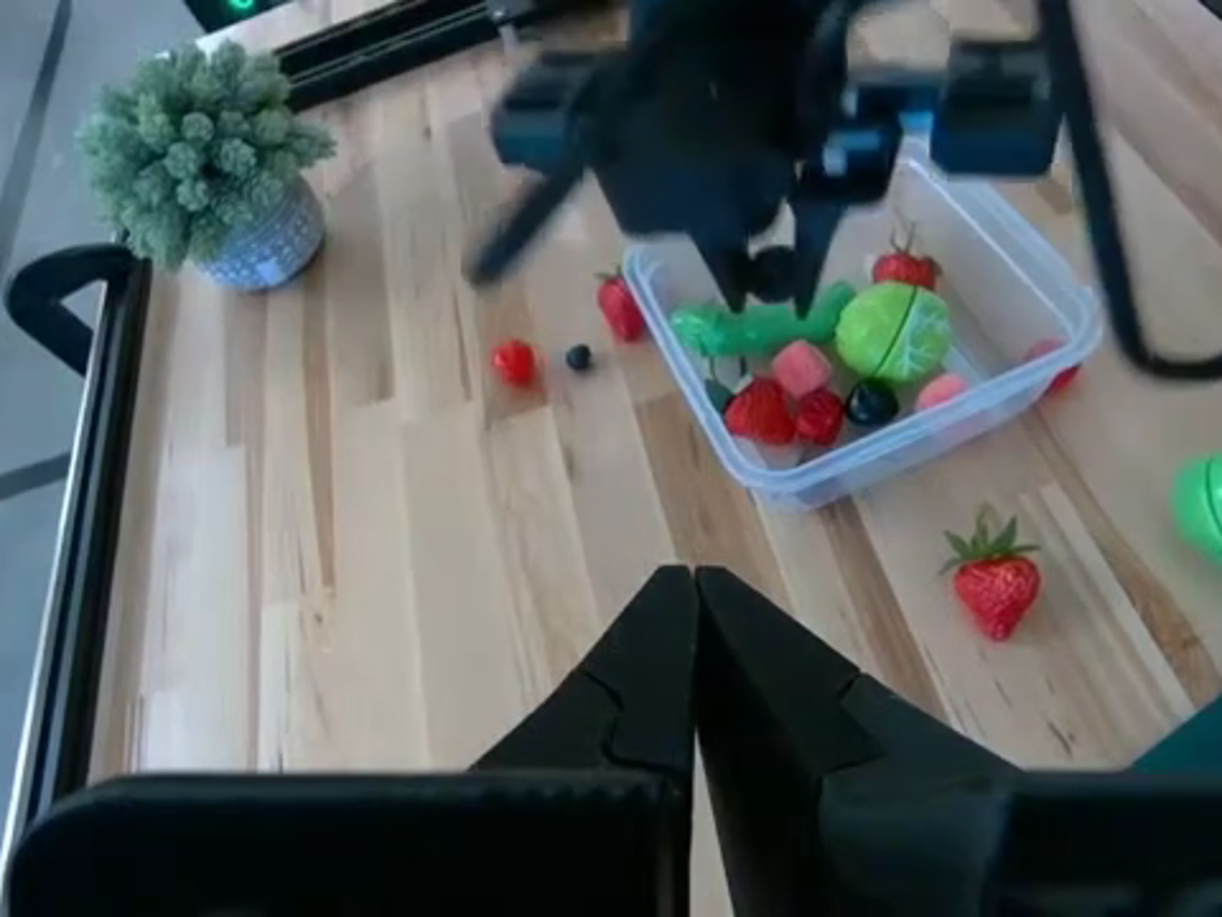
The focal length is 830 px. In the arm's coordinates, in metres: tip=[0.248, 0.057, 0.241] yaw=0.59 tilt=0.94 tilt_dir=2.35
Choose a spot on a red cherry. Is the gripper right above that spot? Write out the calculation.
Red cherry: pixel (512, 357)
Going straight down, the gripper lands at: (825, 858)
Gap right in the image ≈ -0.139 m
Gap up in the image ≈ 0.260 m
Image right, in the arm's axes = (cos(yaw), sin(yaw)) = (cos(0.59), sin(0.59)) = (0.831, 0.556)
Image up, in the arm's axes = (-sin(yaw), cos(yaw)) = (-0.556, 0.831)
Move = gap right × image right + gap up × image up = -0.139 × (0.831, 0.556) + 0.260 × (-0.556, 0.831) = (-0.260, 0.139) m
Target = tip + move = (0.248, 0.057) + (-0.260, 0.139) = (-0.012, 0.196) m
Distance to move = √((-0.260)² + 0.139²) = 0.295 m
Lined up (within 0.02 m)? 0.295 ≥ 0.02, so no
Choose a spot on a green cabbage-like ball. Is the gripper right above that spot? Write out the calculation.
Green cabbage-like ball: pixel (892, 340)
Going straight down, the gripper lands at: (825, 858)
Gap right in the image ≈ 0.061 m
Gap up in the image ≈ 0.218 m
Image right, in the arm's axes = (cos(yaw), sin(yaw)) = (cos(0.59), sin(0.59)) = (0.831, 0.556)
Image up, in the arm's axes = (-sin(yaw), cos(yaw)) = (-0.556, 0.831)
Move = gap right × image right + gap up × image up = 0.061 × (0.831, 0.556) + 0.218 × (-0.556, 0.831) = (-0.071, 0.215) m
Target = tip + move = (0.248, 0.057) + (-0.071, 0.215) = (0.177, 0.272) m
Distance to move = √((-0.071)² + 0.215²) = 0.226 m
Lined up (within 0.02 m)? 0.226 ≥ 0.02, so no
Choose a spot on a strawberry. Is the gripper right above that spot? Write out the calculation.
Strawberry: pixel (757, 411)
Going straight down, the gripper lands at: (825, 858)
Gap right in the image ≈ -0.007 m
Gap up in the image ≈ 0.198 m
Image right, in the arm's axes = (cos(yaw), sin(yaw)) = (cos(0.59), sin(0.59)) = (0.831, 0.556)
Image up, in the arm's axes = (-sin(yaw), cos(yaw)) = (-0.556, 0.831)
Move = gap right × image right + gap up × image up = -0.007 × (0.831, 0.556) + 0.198 × (-0.556, 0.831) = (-0.116, 0.161) m
Target = tip + move = (0.248, 0.057) + (-0.116, 0.161) = (0.132, 0.218) m
Distance to move = √((-0.116)² + 0.161²) = 0.198 m
Lined up (within 0.02 m)? 0.198 ≥ 0.02, so no
